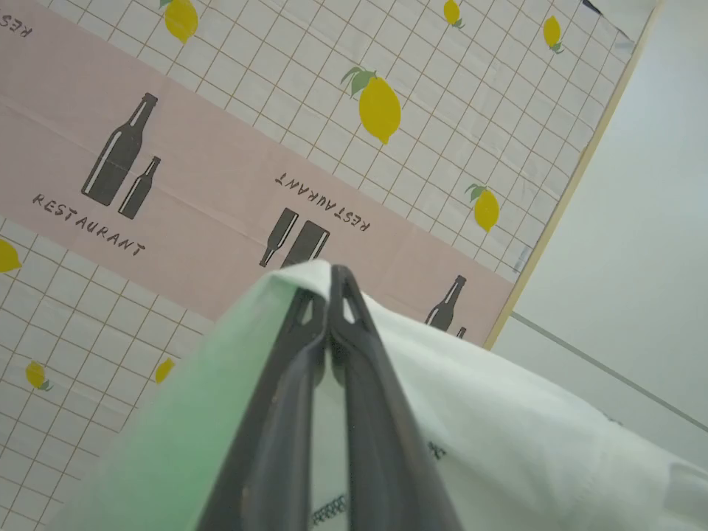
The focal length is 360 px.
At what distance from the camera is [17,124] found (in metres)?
0.49

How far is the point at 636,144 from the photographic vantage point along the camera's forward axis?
77.0cm

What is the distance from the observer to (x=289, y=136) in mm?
586

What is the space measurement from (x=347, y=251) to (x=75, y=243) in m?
0.45

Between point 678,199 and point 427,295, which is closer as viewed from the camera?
point 427,295

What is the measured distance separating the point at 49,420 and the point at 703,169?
1390mm

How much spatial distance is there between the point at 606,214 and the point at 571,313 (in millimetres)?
210

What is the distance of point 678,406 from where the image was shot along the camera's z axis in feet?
3.24

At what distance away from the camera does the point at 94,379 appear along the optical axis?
558 mm

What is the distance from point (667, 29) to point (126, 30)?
105.1cm

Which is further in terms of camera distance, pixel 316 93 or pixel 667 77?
pixel 667 77

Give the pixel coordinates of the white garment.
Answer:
[505,434]

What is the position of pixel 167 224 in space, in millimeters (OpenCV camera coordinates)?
(-307, -68, 556)

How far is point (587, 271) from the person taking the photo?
779 mm

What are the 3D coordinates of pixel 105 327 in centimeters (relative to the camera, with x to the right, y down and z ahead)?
(-41.2, 10.3, 55.3)

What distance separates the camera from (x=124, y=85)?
1.694 ft

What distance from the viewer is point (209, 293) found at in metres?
0.58

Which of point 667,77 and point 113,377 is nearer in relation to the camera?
point 113,377
